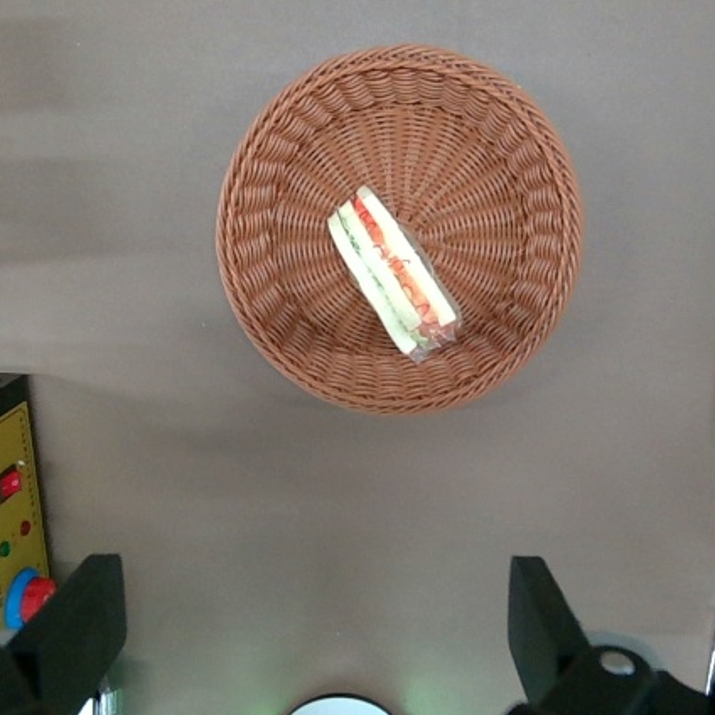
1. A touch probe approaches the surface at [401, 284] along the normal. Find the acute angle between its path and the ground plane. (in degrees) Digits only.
49
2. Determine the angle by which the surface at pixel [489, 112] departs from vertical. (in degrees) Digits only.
25
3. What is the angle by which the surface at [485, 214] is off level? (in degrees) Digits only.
2
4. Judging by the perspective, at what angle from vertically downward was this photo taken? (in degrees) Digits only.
16
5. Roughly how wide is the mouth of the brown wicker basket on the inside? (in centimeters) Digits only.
27.3
